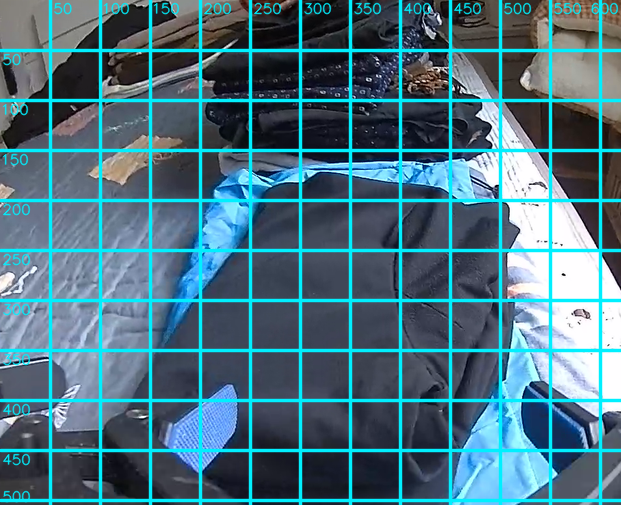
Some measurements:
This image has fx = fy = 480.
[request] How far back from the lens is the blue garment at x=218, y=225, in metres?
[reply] 0.504 m
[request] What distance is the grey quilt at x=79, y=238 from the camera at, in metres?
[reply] 0.717 m
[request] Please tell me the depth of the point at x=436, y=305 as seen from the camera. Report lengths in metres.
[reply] 0.267 m
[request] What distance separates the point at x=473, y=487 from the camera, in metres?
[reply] 0.228 m
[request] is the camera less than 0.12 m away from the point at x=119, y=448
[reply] yep
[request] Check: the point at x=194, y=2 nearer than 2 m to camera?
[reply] yep
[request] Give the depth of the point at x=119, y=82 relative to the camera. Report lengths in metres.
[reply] 1.440 m
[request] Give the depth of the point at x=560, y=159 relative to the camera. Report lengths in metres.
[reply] 1.098 m
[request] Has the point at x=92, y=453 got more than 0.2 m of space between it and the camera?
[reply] nope
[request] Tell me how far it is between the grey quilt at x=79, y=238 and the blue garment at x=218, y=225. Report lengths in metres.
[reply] 0.348 m
